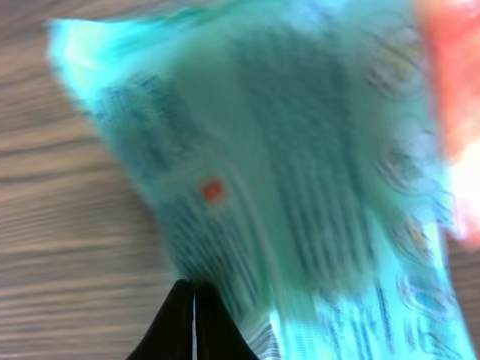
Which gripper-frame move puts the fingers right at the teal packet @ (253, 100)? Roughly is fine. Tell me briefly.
Should be 1in to the right, 2in up and 1in forward.
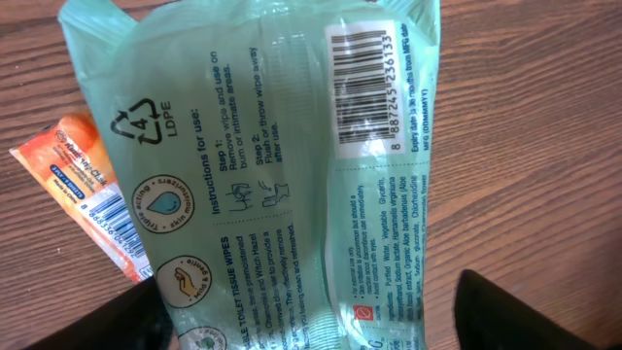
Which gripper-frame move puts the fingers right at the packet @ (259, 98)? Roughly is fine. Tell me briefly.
Should be 0in to the left, 2in up and 0in back.
